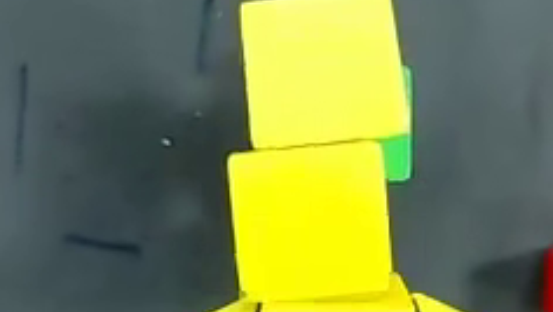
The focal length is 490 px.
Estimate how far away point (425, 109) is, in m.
0.185
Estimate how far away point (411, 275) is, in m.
0.182
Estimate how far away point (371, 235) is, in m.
0.095
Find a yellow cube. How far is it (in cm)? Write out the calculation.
Pixel: (322, 57)
Edges: (246, 77), (400, 59)
Apparent span = √((400 − 246)² + (77 − 59)²) = 155 px
Real span ≈ 3.1 cm
Depth = focal length × real span / apparent span = 490 × 3.1 / 155 = 9.8 cm
